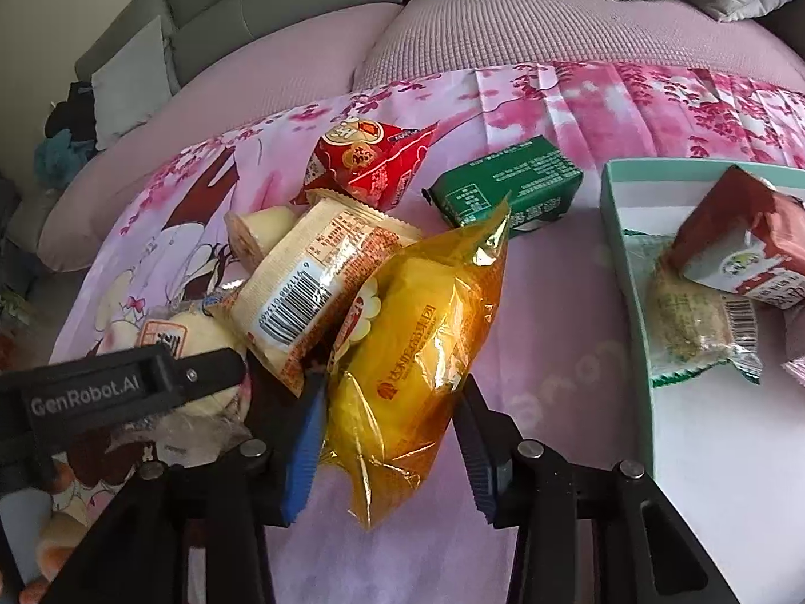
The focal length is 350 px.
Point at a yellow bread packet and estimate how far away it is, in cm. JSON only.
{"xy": [421, 333], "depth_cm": 10.3}
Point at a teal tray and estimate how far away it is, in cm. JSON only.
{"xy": [617, 229], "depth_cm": 11.6}
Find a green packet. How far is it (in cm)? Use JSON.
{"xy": [506, 184], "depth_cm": 14.8}
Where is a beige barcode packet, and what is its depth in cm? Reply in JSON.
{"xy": [312, 286], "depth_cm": 14.3}
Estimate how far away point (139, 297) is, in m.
0.235
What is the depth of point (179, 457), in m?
0.156
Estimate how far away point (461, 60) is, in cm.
29.1
